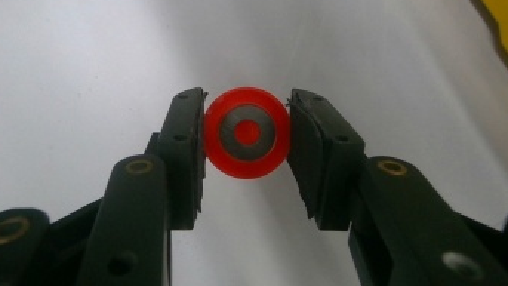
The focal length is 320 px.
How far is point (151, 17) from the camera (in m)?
0.176
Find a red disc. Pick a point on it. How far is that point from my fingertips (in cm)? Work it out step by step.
Where the fingertips would meet: at (247, 126), depth: about 11.2 cm
Red disc: at (245, 97), depth: about 8.5 cm
Ahead = object depth - fingertip depth = 8.5 - 11.2 = -2.7 cm
Right of the fingertips: about -0.3 cm
Down from the fingertips: about -0.9 cm
Distance = sqrt(ahead^2 + right^2 + down^2) = sqrt((-2.7)^2 + (-0.3)^2 + (-0.9)^2) = 2.9 cm
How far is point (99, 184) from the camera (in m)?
0.166
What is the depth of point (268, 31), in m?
0.174
